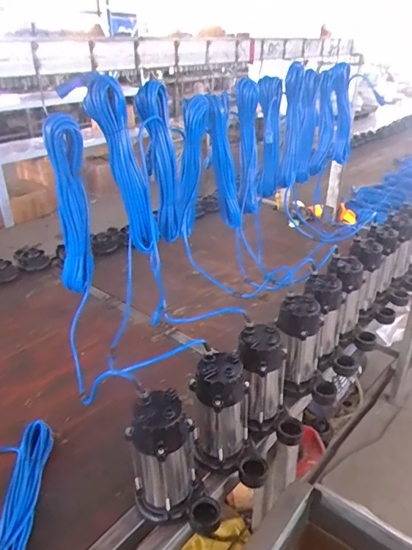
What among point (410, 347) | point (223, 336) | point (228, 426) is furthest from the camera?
point (410, 347)

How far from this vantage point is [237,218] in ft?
3.96

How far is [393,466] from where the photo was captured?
5.666 feet

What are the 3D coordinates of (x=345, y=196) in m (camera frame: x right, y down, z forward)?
(0.691, -0.386, 2.154)

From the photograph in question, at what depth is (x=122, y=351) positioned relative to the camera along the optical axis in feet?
4.08

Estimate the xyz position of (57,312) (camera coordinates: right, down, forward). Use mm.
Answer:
(-476, 121, 1395)

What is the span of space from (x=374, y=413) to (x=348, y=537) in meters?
1.08

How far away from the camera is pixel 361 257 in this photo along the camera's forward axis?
1.27m

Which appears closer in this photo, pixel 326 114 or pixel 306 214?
pixel 326 114

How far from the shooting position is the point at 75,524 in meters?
0.79

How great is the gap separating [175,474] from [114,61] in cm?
81.2

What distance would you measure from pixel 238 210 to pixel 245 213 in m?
0.04

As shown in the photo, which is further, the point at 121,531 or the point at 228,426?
the point at 228,426

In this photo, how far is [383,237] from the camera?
130.3cm

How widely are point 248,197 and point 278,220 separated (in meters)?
0.76

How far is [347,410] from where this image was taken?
6.260 ft

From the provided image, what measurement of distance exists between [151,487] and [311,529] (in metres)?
0.39

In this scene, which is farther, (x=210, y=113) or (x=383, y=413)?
(x=383, y=413)

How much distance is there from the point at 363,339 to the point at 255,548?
638 mm

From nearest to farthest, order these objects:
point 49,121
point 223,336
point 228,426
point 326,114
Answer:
point 49,121, point 228,426, point 223,336, point 326,114

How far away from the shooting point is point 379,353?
2.03 m

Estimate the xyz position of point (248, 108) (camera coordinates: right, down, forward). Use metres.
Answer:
(0.107, -0.422, 1.101)

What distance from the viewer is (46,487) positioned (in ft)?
2.81
